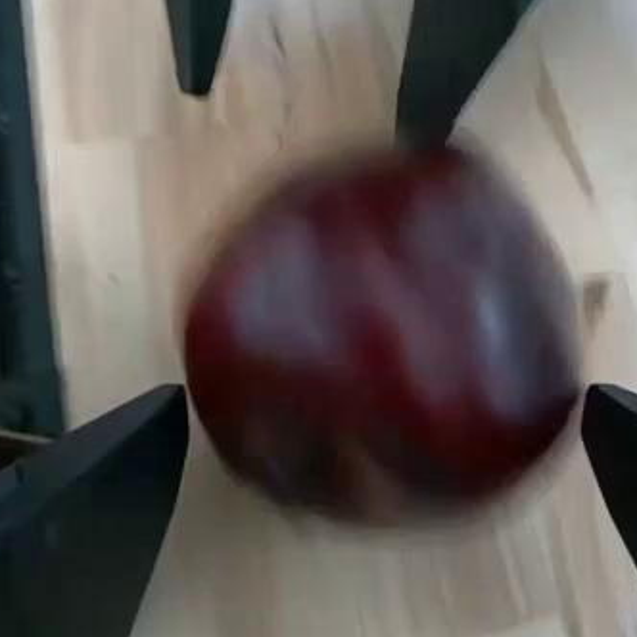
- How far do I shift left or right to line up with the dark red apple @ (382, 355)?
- Estimate: 0.4 cm left.
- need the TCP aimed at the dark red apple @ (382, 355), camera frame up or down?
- Up, as the camera sees it.
